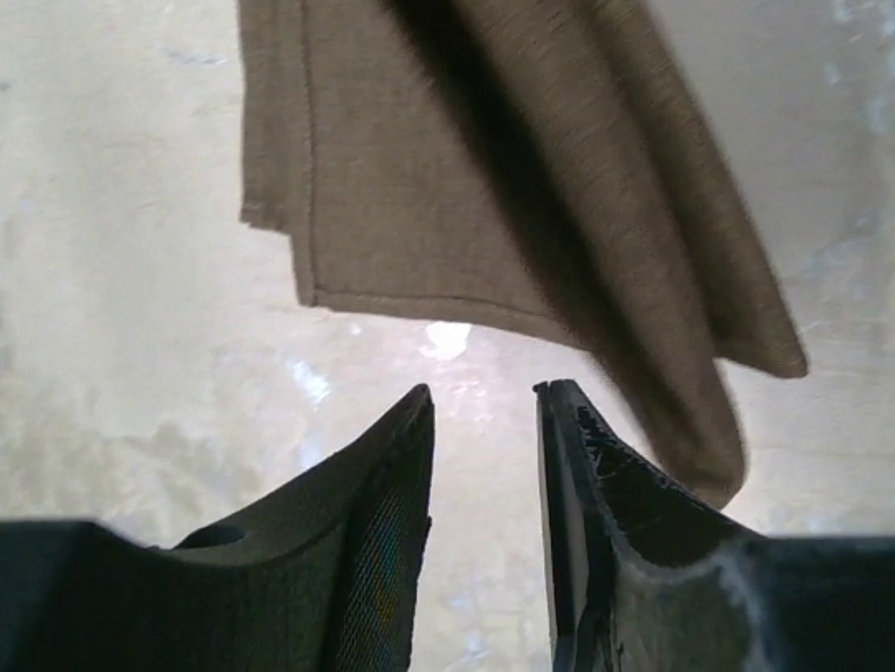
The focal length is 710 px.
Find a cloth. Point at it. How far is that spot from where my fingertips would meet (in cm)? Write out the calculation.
Where the fingertips would meet: at (496, 402), depth ≈ 14.8 cm
Cloth: at (490, 179), depth ≈ 26.7 cm
Forward = object depth - fingertip depth = 26.7 - 14.8 = 11.9 cm
Right of the fingertips ≈ -0.8 cm
Down from the fingertips ≈ -6.3 cm
Distance = sqrt(forward^2 + right^2 + down^2) = sqrt(11.9^2 + (-0.8)^2 + (-6.3)^2) = 13.5 cm
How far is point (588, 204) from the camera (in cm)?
24.3
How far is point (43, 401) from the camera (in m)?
0.346
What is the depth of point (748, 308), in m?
0.253
